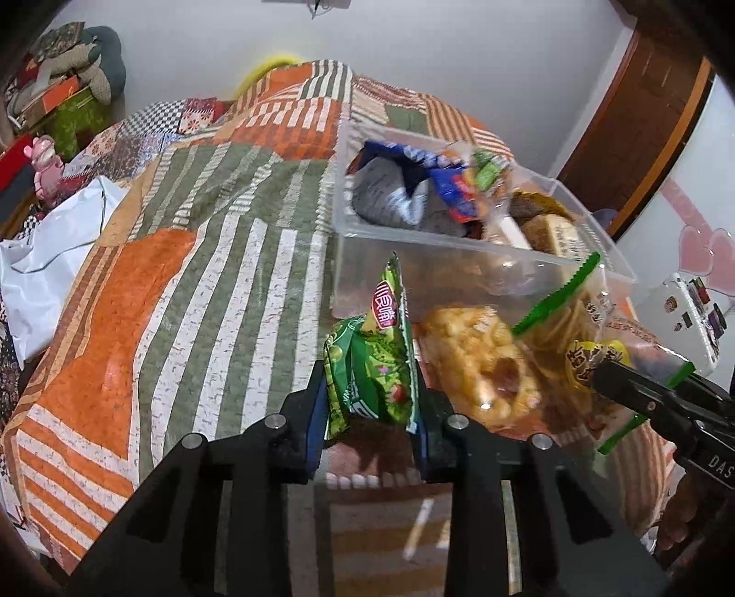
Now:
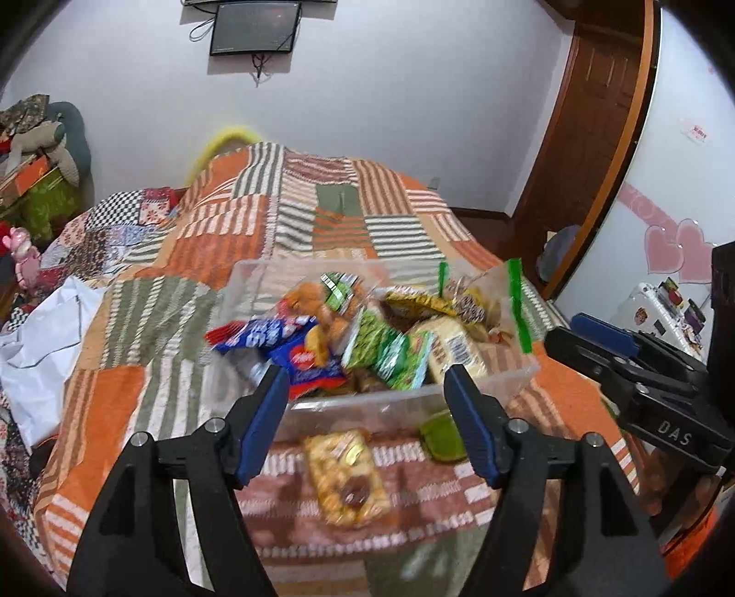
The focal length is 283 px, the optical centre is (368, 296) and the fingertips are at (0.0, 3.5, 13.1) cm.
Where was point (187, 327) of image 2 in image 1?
[262, 186]
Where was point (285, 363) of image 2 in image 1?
[448, 184]
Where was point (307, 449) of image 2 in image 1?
[443, 324]
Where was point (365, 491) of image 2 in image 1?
[516, 378]
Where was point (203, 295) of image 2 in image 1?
[280, 162]
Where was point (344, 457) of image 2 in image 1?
[490, 334]
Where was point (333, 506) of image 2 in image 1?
[484, 395]
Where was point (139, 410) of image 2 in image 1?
[183, 275]
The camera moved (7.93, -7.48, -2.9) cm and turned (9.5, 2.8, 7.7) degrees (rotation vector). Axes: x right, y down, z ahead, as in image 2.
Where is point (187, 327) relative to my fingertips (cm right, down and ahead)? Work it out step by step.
Match in image 1: (262, 186)
Lens distortion: too large to triangulate
Depth by eye ≈ 25.0 cm
Right of the camera ≈ -18.9 cm
Down from the camera ≈ 3.2 cm
Offset = (right, down, depth) − fingertips = (-18.9, 3.2, 25.0) − (0.0, 3.5, 13.1) = (-18.9, -0.3, 11.9) cm
Between the fingers? no
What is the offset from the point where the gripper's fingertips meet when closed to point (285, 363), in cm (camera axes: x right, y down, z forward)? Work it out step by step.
Match in image 1: (448, 184)
Lens distortion: small
Without the rotation = (448, 184) rotated by (-9.5, -2.8, -7.7) degrees = (418, 228)
Disparity in y = 228 − 363 = -135 px
Pixels from centre = 228 − 296 = -68 px
Depth = (focal length × move down − pixels from centre × move ahead) / disparity = (283 × (-7.48) − (-68) × (-2.9)) / (-135) = (-2116.84 − 197.2) / (-135) = -2314.04 / (-135) = 17.1 cm
Right of the camera ≈ -5.4 cm
Down from the camera ≈ 4.2 cm
Offset = (right, down, depth) − fingertips = (-5.4, 4.2, 17.1) − (0.0, 3.5, 13.1) = (-5.4, 0.7, 4.0) cm
Between the fingers? no
